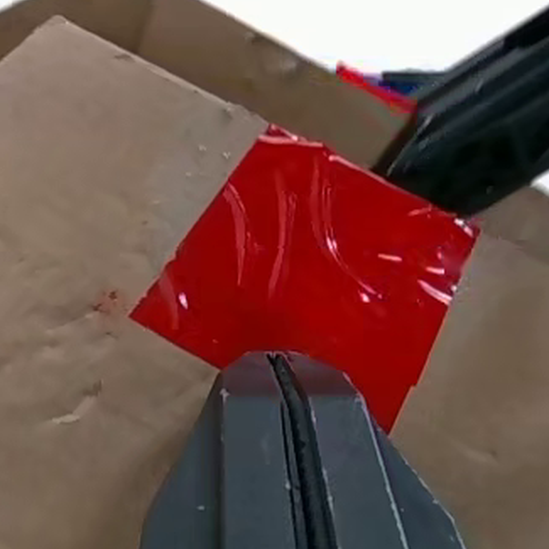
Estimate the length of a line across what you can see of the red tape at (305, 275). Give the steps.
Actual size ~ 4.6 cm
Opposite edges: (199, 219), (433, 343)
Size in pixels = sqrt((433 - 199)**2 + (343 - 219)**2) = 265 px
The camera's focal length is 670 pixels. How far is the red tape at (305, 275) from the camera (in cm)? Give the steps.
Distance = focal length * actual size / size in pixels = 670 * 4.6 / 265 = 11.6 cm
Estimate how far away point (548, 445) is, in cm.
11.3
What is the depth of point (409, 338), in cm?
11.5
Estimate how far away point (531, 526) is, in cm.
10.6
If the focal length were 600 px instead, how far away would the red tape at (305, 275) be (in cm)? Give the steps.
Distance = focal length * actual size / size in pixels = 600 * 4.6 / 265 = 10.4 cm
